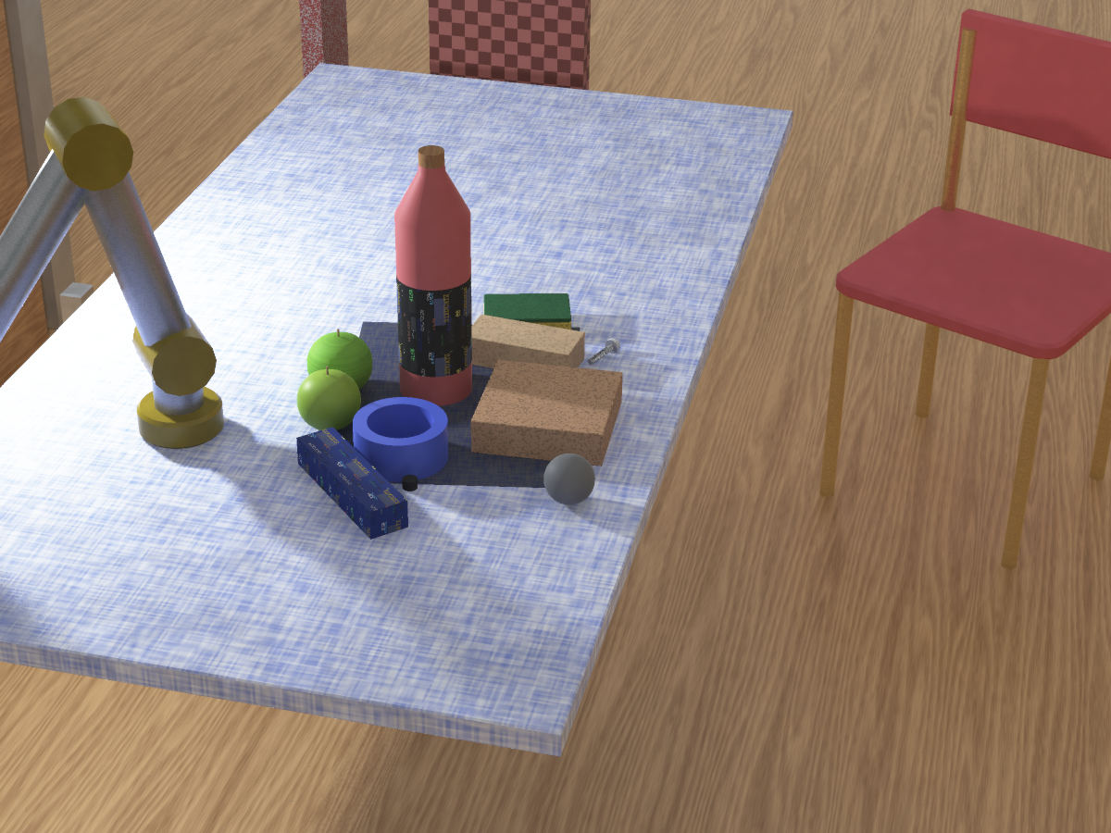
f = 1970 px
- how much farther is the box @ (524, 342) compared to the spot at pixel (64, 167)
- 0.37 m.
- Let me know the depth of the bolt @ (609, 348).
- 2.47 m.
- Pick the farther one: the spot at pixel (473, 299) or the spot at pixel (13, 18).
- The spot at pixel (13, 18).
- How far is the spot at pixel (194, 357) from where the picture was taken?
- 2.22 m.
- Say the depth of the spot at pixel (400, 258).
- 2.28 m.
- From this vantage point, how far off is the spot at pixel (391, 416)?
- 2.27 m.
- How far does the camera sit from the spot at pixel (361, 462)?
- 2.18 m.
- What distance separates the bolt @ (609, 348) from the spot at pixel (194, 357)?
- 0.53 m.
